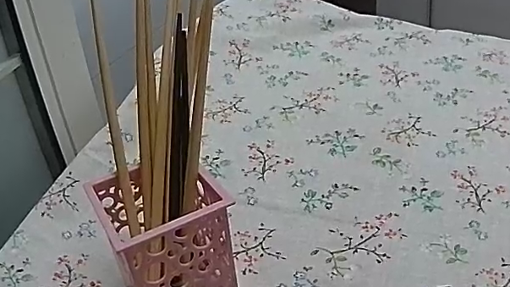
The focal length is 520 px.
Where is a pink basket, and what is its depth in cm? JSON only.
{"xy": [179, 273], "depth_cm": 32.5}
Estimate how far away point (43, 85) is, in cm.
50.5
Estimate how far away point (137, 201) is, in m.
0.355
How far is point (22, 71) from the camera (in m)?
0.489
